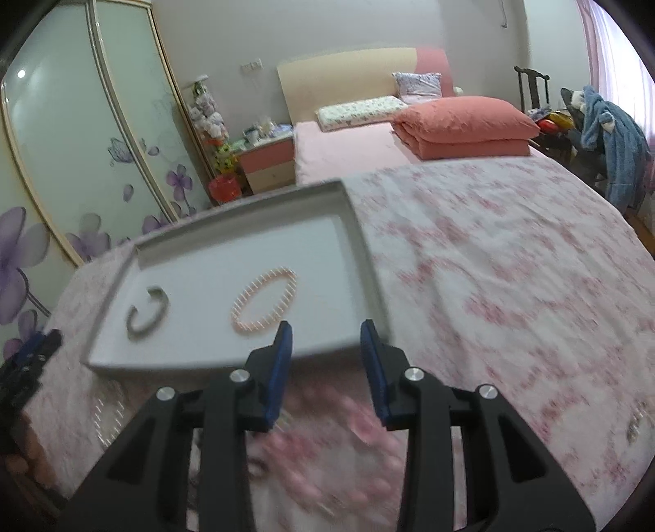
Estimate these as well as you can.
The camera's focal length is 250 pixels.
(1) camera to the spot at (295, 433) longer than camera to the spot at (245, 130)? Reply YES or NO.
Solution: NO.
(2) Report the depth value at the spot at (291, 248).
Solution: It's roughly 263 mm from the lens.
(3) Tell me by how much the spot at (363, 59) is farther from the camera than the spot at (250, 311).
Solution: The spot at (363, 59) sits 1298 mm further back.
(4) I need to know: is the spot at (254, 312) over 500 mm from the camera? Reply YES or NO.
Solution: NO.
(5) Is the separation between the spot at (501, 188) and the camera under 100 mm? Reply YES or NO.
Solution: NO.
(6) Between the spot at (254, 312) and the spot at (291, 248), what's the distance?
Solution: Estimated: 83 mm.
